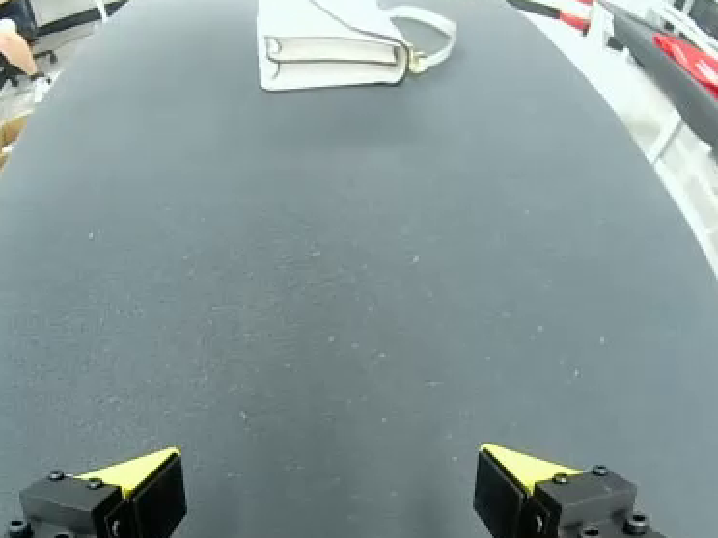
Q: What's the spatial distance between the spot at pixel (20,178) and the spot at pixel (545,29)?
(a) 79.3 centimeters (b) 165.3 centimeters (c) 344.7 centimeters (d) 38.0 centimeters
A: (c)
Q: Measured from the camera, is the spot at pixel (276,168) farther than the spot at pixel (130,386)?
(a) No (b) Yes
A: (b)
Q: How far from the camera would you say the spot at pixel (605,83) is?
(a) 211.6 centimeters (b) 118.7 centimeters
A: (a)
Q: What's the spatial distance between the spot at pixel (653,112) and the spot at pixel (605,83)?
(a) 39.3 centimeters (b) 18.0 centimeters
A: (a)
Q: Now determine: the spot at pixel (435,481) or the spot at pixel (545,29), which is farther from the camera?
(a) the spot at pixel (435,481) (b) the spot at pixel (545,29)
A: (b)
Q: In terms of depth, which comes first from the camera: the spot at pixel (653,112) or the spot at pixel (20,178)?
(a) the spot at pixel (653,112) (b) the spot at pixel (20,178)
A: (b)
